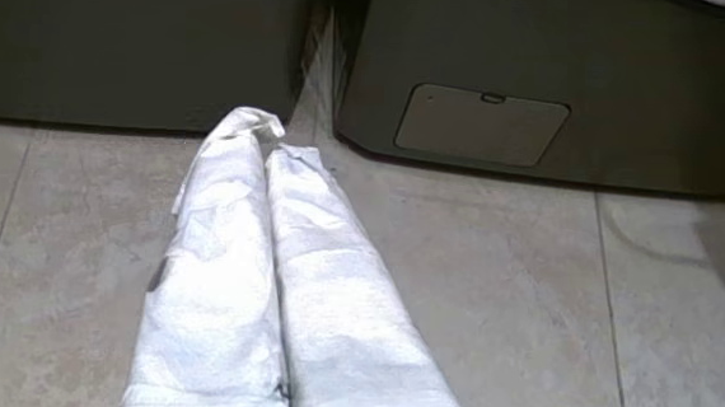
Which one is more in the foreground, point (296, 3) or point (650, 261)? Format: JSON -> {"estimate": "point (296, 3)"}
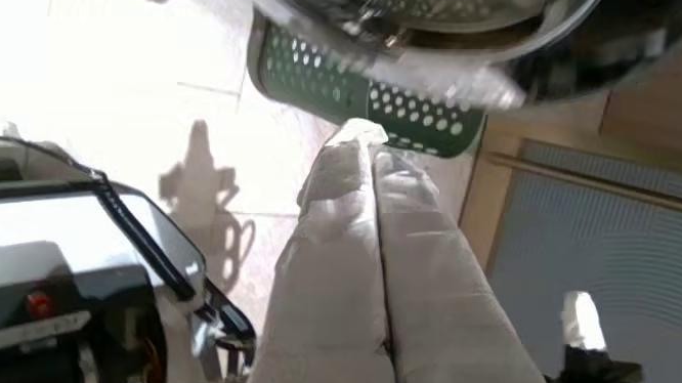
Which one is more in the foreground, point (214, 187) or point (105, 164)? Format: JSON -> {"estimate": "point (105, 164)"}
